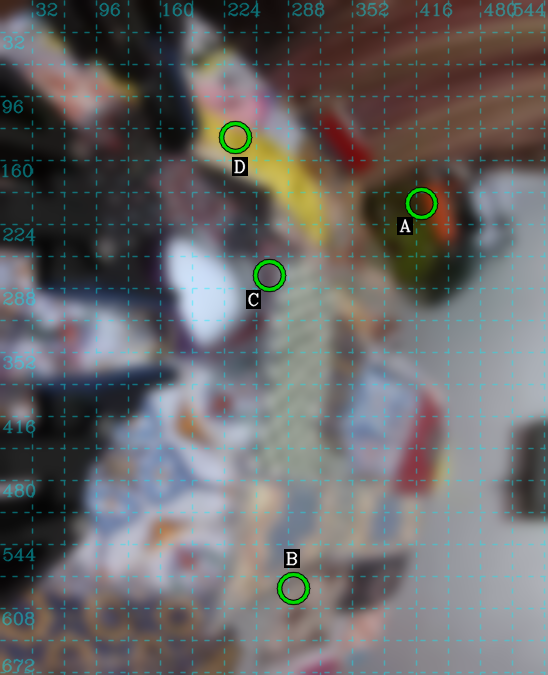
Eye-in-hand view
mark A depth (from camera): 1.385 m
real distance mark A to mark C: 1.410 m
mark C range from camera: 0.340 m
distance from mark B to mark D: 0.750 m
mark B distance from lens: 0.413 m
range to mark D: 0.466 m
